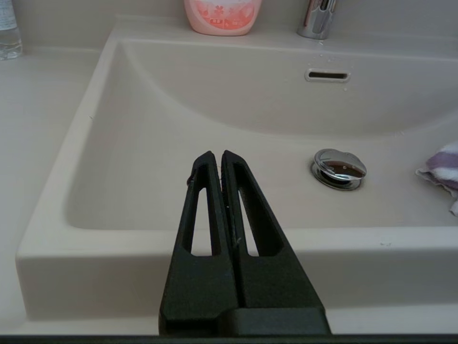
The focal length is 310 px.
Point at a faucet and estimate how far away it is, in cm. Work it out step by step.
Location: (314, 27)
Edge pixels: (305, 14), (331, 21)
Span in pixels = √((331 - 305)² + (21 - 14)²) = 27 px
True span ≈ 4.0 cm
Distance = focal length × true span / span in pixels = 310 × 4.0 / 27 = 45.9 cm
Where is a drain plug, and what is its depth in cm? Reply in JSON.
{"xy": [337, 167], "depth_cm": 39.1}
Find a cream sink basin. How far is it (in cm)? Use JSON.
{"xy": [193, 93], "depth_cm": 42.3}
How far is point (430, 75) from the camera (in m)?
0.436
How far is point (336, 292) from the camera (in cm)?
16.1
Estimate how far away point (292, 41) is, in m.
0.442
